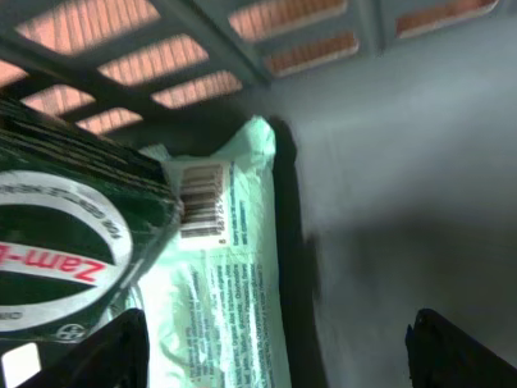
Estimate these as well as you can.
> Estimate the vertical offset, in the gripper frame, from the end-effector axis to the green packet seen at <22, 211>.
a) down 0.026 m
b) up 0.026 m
b)
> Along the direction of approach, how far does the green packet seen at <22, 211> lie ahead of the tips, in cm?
1.1 cm
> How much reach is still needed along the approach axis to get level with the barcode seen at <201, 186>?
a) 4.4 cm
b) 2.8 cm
a)
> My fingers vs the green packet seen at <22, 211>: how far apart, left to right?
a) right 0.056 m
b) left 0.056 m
b)
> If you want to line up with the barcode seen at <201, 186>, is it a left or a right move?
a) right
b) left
b)
